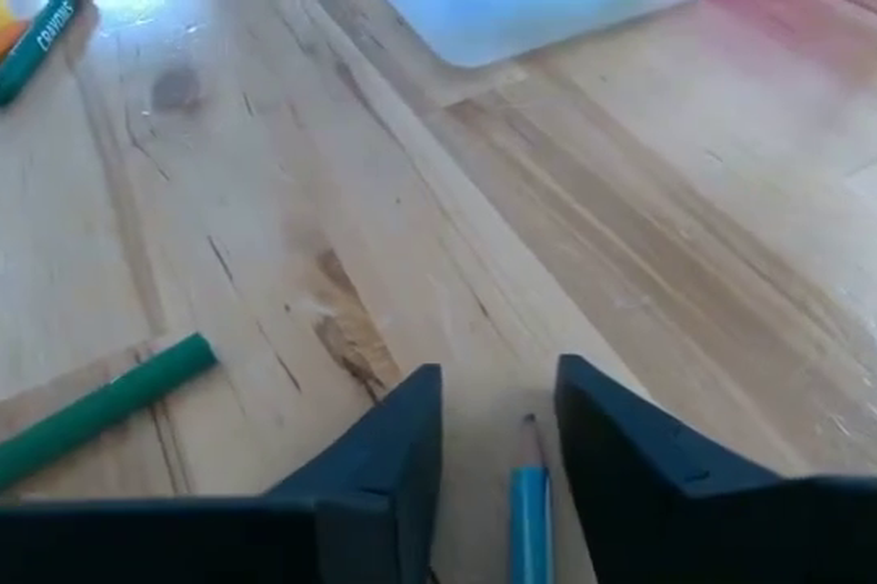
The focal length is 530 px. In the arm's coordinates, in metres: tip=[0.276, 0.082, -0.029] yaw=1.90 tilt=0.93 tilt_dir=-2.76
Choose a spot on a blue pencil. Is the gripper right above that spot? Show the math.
Blue pencil: at (531, 519)
Going straight down, the gripper lands at: (500, 383)
Offset right in the image ≈ 0.005 m
Offset up in the image ≈ -0.027 m
Image right, in the arm's axes = (cos(yaw), sin(yaw)) = (cos(1.90), sin(1.90)) = (-0.323, 0.946)
Image up, in the arm's axes = (-sin(yaw), cos(yaw)) = (-0.946, -0.323)
Move = offset right · image right + offset up · image up = 0.005 · (-0.323, 0.946) + (-0.027) · (-0.946, -0.323) = (0.024, 0.013) m
New position = tip + move = (0.276, 0.082) + (0.024, 0.013) = (0.300, 0.095) m
Distance to move = √(0.024² + 0.013²) = 0.027 m
Lined up (within 0.02 m)? 0.027 ≥ 0.02, so no
